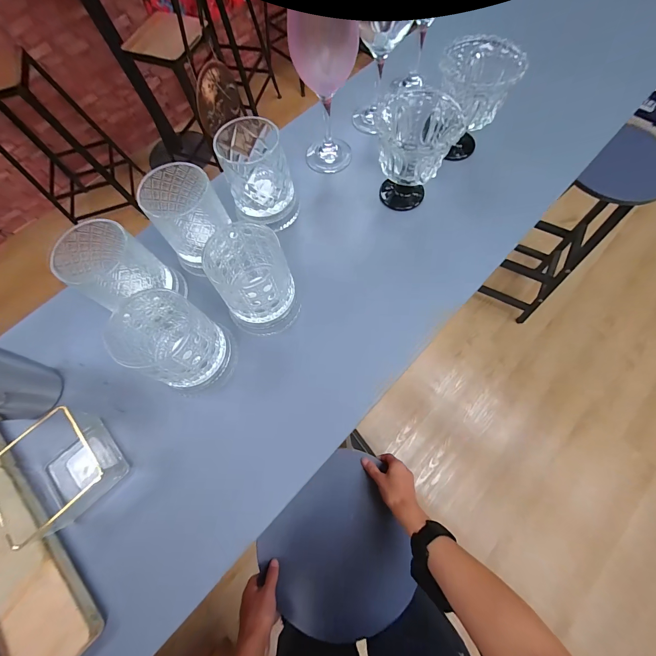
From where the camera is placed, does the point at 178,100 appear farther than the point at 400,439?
Yes

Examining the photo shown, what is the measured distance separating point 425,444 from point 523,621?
918 mm

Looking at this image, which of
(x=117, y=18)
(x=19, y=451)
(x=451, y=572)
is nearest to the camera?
(x=19, y=451)

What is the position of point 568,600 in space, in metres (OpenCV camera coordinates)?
(0.828, 0.940, 1.025)

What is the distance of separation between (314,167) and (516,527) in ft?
4.497

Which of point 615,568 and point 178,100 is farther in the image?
point 178,100

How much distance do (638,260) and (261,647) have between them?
1915 mm

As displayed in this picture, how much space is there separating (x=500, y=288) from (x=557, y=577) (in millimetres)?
1116

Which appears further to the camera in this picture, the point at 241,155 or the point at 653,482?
the point at 653,482

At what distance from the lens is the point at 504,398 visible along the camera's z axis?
1.219 meters

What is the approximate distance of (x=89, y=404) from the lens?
1.082 feet

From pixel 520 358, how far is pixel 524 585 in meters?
0.809

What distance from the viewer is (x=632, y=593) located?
3.350 feet

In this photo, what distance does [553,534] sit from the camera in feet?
3.571

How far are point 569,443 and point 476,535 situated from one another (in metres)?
0.516

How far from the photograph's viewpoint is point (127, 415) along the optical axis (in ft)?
1.080

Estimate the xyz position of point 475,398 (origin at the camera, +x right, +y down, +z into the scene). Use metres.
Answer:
(0.597, 0.284, 1.207)

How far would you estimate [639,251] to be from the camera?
1351mm

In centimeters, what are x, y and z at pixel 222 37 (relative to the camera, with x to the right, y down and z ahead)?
(-65.8, -181.4, 185.8)

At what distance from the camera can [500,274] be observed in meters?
1.374

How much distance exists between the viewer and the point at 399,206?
0.421 metres

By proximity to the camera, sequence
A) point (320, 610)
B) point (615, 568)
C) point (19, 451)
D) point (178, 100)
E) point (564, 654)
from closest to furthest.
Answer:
point (564, 654) < point (19, 451) < point (320, 610) < point (615, 568) < point (178, 100)

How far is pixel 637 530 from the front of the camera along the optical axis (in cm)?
106.6
